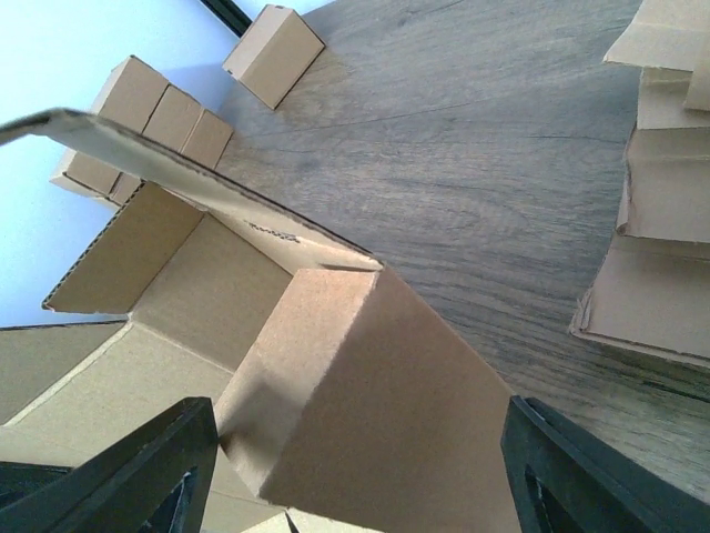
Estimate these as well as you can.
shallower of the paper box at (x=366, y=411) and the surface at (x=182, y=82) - The paper box at (x=366, y=411)
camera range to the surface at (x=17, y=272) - 63.9 cm
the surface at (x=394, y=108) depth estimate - 41.8 cm
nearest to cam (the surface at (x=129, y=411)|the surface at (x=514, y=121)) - The surface at (x=129, y=411)
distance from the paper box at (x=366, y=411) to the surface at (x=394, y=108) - 37.4 cm
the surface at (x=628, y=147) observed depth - 23.8 cm
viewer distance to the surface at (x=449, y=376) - 10.9 cm
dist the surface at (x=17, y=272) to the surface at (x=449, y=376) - 74.7 cm
